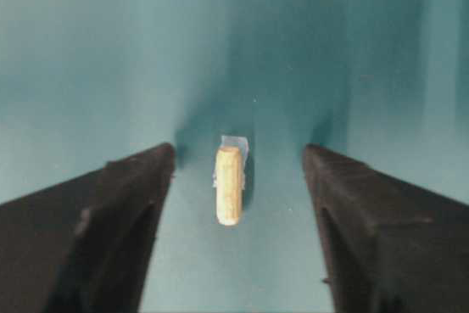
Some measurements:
Question: The rod, length end to end? Give it in mm. Answer in JSON.
Answer: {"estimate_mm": 26}

